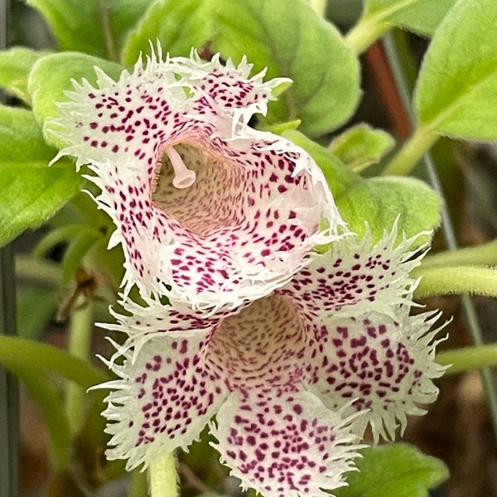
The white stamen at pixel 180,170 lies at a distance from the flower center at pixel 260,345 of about 2 centimeters.
